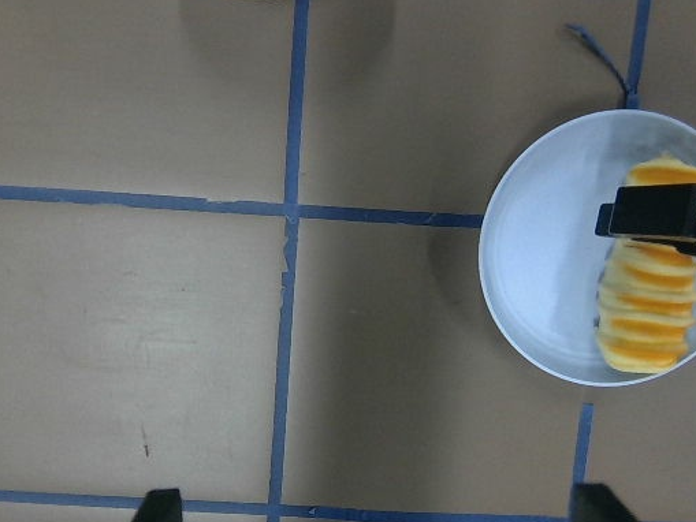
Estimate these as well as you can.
Operator: What is the distance between the spot at x=490, y=399 and the spot at x=230, y=450, measured point to point? Use cm.
Robot: 21 cm.
Operator: Let me know the depth of the spot at x=149, y=418. Use cm.
Robot: 49 cm.
Operator: What's the distance to the spot at x=490, y=399 from the camera position? Use cm.
Robot: 50 cm.
Operator: Find the distance between the spot at x=104, y=489 and the camera. Use cm.
Robot: 49 cm.
Operator: Camera-to-spot at x=74, y=454 range? Use cm.
Robot: 49 cm.
Operator: quick q: the spot at x=252, y=429 under 100 cm from the cam?
Robot: Yep.
